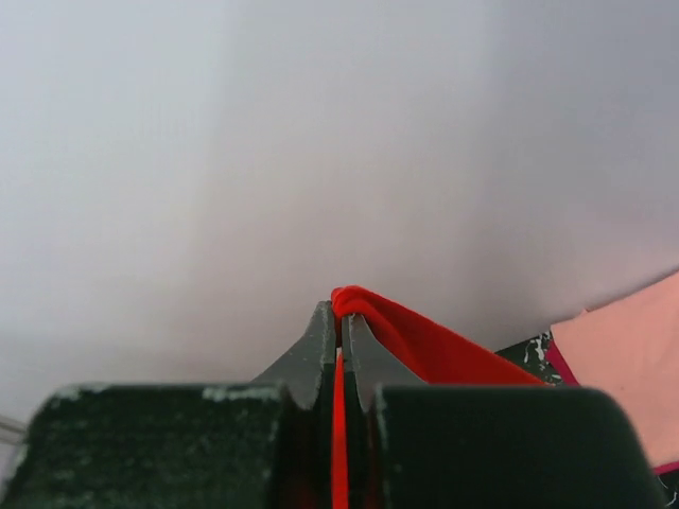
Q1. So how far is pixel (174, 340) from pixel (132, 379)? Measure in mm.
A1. 137 millimeters

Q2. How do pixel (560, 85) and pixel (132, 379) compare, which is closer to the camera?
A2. pixel (560, 85)

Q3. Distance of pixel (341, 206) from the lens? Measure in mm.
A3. 486 millimeters

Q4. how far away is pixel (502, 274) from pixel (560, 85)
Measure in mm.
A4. 261 millimeters

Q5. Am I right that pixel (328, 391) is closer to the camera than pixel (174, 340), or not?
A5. yes

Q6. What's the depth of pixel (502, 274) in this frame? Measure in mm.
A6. 581 millimeters

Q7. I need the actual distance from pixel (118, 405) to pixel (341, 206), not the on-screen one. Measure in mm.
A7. 459 millimeters

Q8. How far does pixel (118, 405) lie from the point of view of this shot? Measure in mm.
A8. 33 millimeters

